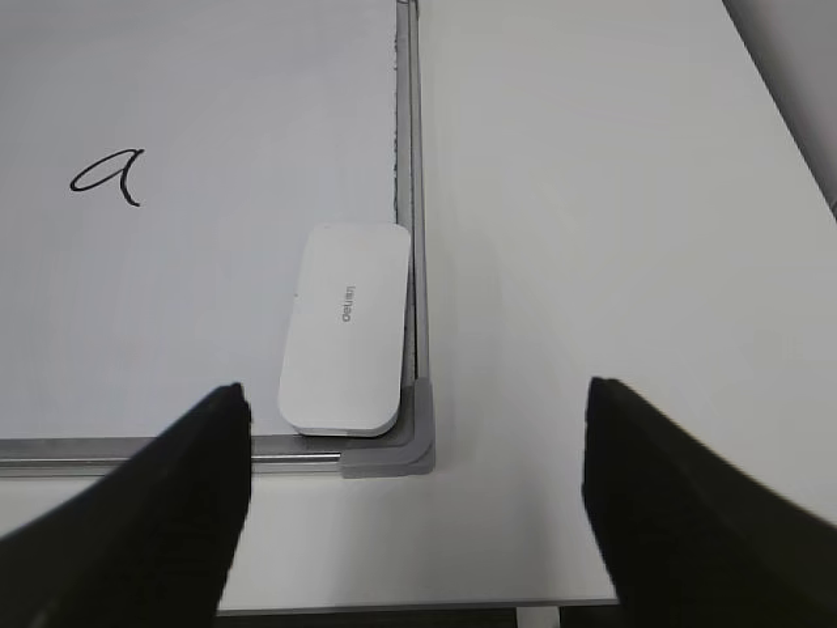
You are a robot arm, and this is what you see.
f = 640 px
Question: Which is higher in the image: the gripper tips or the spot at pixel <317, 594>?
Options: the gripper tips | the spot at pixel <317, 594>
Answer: the gripper tips

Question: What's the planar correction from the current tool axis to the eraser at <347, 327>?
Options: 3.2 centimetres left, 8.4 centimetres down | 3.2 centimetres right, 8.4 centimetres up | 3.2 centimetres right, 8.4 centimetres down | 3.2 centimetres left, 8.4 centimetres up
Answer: 3.2 centimetres left, 8.4 centimetres down

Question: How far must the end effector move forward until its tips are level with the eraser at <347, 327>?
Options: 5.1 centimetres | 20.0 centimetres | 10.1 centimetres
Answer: 20.0 centimetres

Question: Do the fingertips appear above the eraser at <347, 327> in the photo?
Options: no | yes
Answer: no

